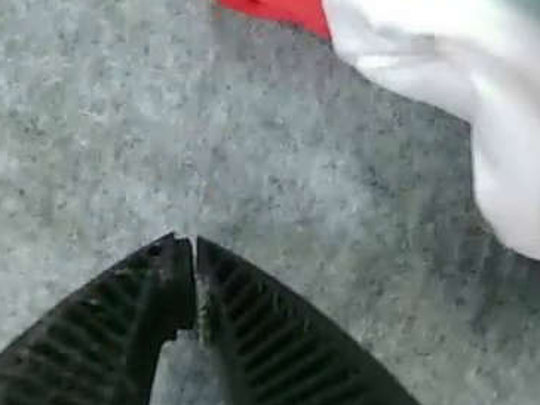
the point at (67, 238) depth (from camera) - 0.13 m
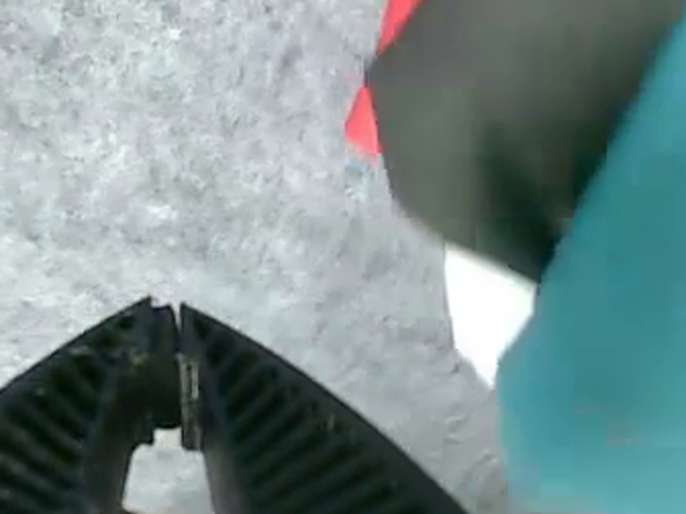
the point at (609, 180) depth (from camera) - 0.12 m
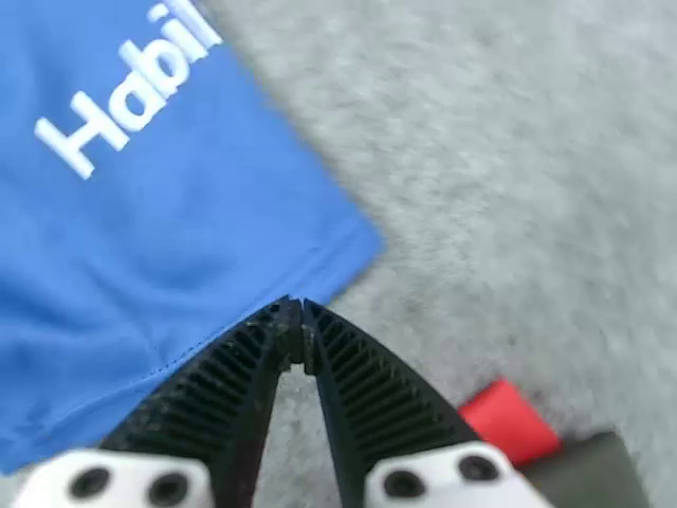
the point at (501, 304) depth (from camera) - 0.19 m
